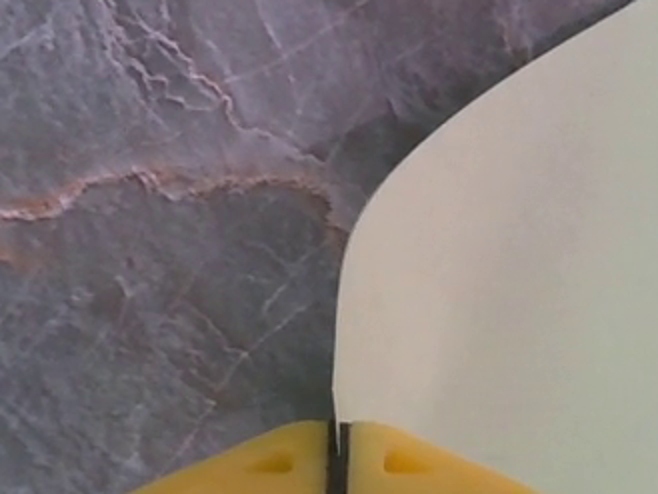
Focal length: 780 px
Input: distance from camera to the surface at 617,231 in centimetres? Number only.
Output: 12.5
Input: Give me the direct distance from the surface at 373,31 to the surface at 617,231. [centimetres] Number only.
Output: 5.2
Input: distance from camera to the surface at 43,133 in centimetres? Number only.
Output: 9.8
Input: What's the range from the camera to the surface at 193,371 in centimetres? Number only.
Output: 11.3
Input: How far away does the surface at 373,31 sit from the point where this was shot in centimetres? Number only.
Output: 10.7
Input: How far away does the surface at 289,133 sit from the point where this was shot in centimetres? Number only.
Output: 10.8
